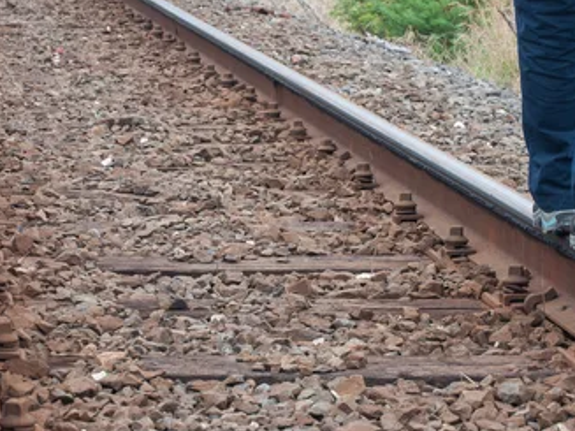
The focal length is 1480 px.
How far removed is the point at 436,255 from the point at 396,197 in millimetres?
713

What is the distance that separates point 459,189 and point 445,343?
110 centimetres

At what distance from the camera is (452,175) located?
4.78m

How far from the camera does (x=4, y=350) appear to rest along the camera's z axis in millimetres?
3355

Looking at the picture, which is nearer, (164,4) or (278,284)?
(278,284)

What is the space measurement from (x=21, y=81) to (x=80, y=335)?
4.42 meters

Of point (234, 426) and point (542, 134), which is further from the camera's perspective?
point (542, 134)

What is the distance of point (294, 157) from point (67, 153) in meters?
0.93

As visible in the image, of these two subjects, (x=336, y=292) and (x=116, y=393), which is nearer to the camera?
(x=116, y=393)

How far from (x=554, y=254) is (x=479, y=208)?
21.5 inches

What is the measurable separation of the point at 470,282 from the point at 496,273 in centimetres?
14

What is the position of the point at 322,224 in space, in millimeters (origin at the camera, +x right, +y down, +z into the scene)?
(115, 29, 4816)

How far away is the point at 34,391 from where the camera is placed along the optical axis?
3.19 metres

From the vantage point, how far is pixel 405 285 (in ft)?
13.5

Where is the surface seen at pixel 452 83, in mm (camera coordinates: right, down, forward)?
(918, -733, 8173)

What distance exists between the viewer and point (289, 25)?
1088 cm

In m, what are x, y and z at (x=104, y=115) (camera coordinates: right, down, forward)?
(-0.84, -0.46, 6.82)

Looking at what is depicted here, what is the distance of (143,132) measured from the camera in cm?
636

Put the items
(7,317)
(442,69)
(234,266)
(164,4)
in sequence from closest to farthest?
(7,317) → (234,266) → (442,69) → (164,4)

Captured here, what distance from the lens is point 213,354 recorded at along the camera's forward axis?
352 centimetres

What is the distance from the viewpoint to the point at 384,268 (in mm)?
4321

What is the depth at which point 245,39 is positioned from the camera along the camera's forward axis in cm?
960

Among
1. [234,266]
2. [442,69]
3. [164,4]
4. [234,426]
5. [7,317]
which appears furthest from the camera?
[164,4]
